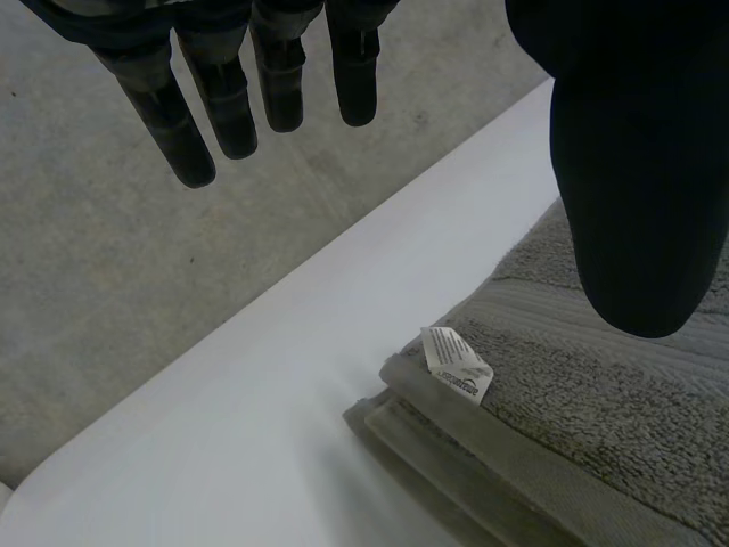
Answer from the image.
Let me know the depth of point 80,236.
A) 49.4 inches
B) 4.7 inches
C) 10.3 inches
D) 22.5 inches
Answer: D
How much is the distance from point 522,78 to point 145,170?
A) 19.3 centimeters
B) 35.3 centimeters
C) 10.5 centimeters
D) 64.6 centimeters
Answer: D
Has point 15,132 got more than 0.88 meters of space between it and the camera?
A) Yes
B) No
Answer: B
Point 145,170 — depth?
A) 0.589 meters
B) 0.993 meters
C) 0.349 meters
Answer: A
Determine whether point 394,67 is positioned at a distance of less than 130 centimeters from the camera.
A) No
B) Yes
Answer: B
